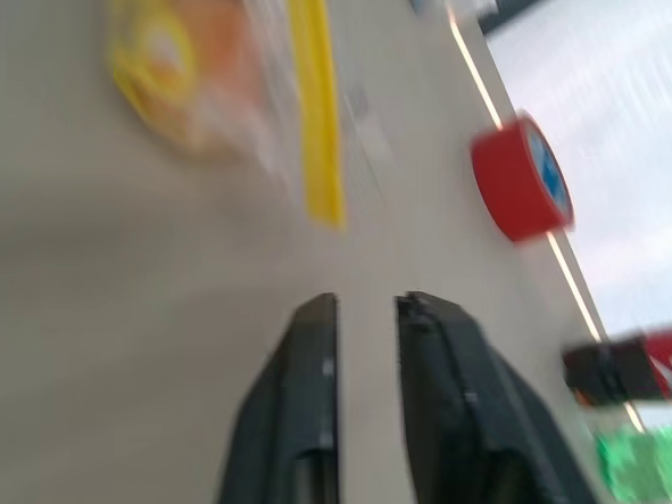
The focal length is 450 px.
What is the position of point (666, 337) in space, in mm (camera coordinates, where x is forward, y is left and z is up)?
(337, -248, -64)

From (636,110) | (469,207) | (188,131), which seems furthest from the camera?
(636,110)

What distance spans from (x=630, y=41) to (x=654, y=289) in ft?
1.150

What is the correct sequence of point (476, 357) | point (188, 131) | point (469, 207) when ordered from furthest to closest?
point (469, 207) > point (188, 131) > point (476, 357)

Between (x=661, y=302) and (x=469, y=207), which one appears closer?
(x=469, y=207)

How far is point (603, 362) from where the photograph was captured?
0.361 meters

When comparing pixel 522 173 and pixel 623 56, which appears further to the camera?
pixel 623 56

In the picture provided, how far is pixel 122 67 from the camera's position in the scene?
5.12 inches

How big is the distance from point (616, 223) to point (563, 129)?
0.536 feet

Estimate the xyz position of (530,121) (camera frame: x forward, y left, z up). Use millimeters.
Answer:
(398, -171, 115)

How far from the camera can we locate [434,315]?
0.252 ft

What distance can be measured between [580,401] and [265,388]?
400 mm

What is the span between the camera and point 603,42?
65.4 cm

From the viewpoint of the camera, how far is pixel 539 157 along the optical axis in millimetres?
385

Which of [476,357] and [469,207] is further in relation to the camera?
[469,207]

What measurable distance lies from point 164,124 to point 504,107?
0.471 meters

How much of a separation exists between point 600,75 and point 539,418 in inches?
29.53

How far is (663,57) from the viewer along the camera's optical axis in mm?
615

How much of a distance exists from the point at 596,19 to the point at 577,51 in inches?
1.78

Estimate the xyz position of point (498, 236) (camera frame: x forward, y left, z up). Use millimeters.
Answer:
(375, -134, 13)

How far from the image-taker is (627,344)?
1.165 feet

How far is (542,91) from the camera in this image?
2.322ft

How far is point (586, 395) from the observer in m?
0.376
